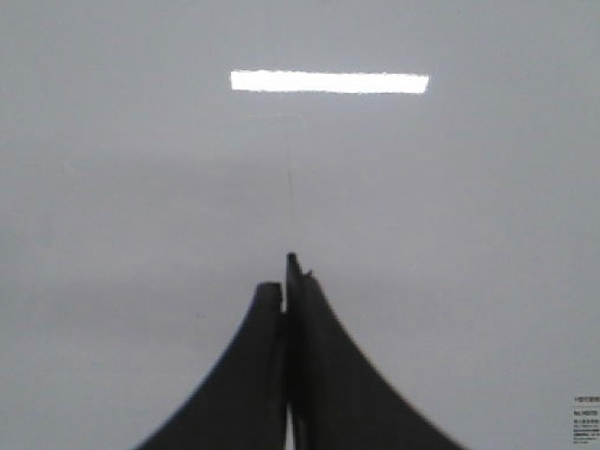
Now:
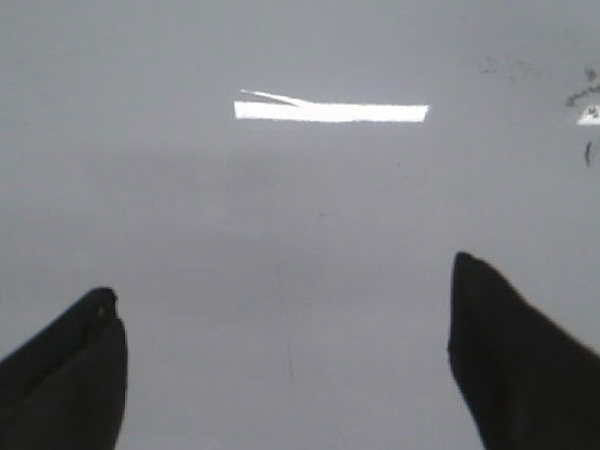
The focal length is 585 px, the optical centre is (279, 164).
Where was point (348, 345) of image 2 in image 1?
[354, 153]
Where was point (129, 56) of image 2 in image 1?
out of view
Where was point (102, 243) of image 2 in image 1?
[71, 33]
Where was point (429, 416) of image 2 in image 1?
[446, 233]
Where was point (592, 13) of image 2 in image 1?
out of view
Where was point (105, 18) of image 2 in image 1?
out of view
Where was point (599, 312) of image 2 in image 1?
out of view
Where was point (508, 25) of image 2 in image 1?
out of view
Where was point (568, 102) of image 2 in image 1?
out of view
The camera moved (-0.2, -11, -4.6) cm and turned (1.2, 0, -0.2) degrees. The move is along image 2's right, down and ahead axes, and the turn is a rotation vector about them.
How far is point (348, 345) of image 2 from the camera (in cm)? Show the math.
Same point in image 1: (354, 153)
Lens distortion: small
With the camera's turn undone = (354, 153) rotated by (-1.2, 0, 0.2) degrees = (354, 166)
Shift in y = 166 - 345 = -179 px
Pixels from centre = 166 - 164 = 2 px
Depth = (focal length * move down - pixels from centre * move ahead) / shift = (585 * (-11) - 2 * (-4.6)) / (-179) = (-6435 - (-9.2)) / (-179) = -6425.8 / (-179) = 35.9 cm
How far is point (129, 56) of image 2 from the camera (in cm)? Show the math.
Same point in image 1: out of view, so can't triangulate
Estimated depth: about 34.6 cm
